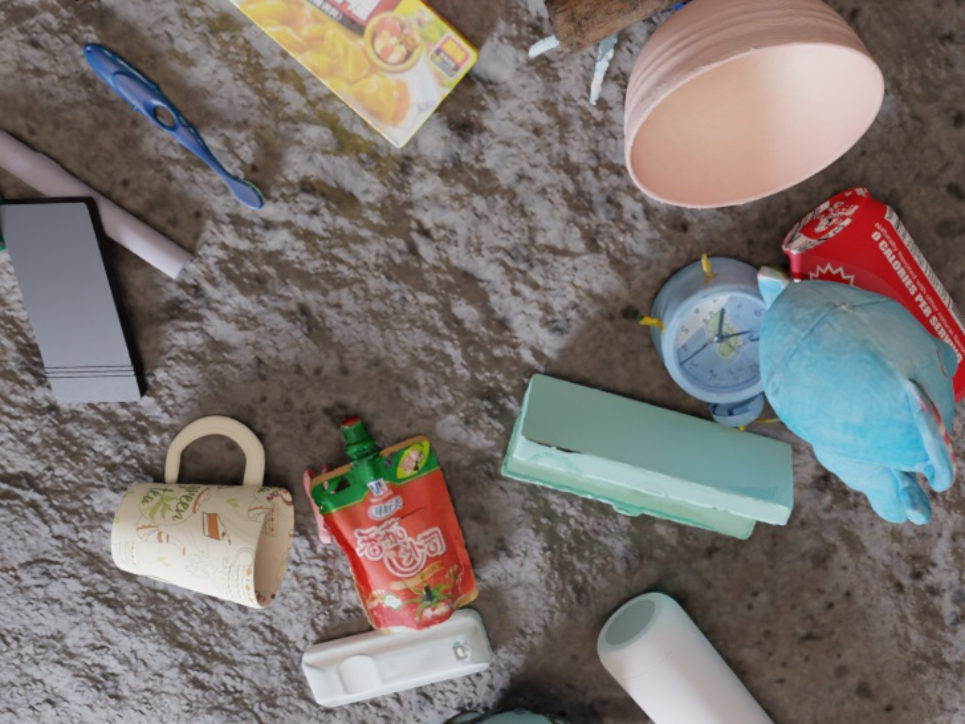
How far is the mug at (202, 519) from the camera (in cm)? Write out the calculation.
Opposite edges: (216, 415), (216, 598)
Real size ≈ 12.2 cm
Size in the image = 598 − 415 = 183 px
Focal length ≈ 1220 px
Depth = focal length × real size / size in the image = 1220 × 12.2 / 183 = 81.3 cm
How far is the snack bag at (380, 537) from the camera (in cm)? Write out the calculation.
Opposite edges: (354, 416), (421, 629)
Real size ≈ 15.3 cm
Size in the image = √((421 − 354)² + (629 − 416)²) = 223 px
Depth = focal length × real size / size in the image = 1220 × 15.3 / 223 = 83.7 cm
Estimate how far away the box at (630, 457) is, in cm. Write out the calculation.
Opposite edges: (513, 425), (794, 504)
Real size ≈ 19.8 cm
Size in the image = √((794 − 513)² + (504 − 425)²) = 292 px
Depth = focal length × real size / size in the image = 1220 × 19.8 / 292 = 82.7 cm
